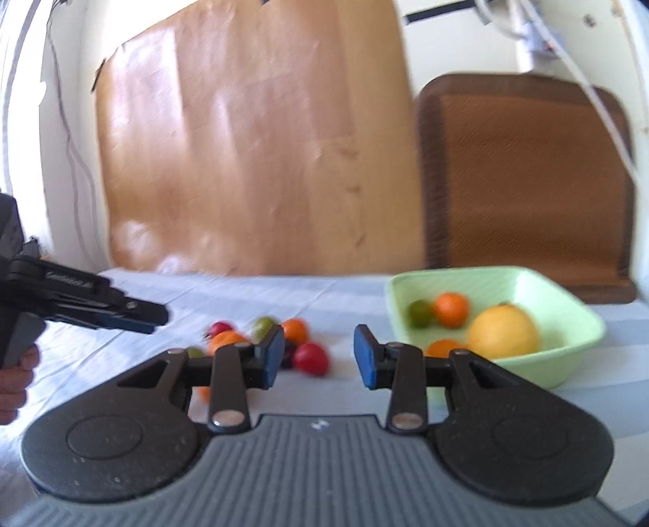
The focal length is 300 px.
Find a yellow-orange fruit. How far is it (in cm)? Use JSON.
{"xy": [503, 330], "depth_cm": 18.3}
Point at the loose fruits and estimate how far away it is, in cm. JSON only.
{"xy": [310, 358], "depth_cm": 23.8}
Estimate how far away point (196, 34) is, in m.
0.436
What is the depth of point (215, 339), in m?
0.265
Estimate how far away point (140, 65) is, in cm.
49.1
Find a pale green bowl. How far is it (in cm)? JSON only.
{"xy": [568, 302], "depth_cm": 20.4}
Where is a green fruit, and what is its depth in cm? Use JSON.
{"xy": [420, 313], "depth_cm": 29.1}
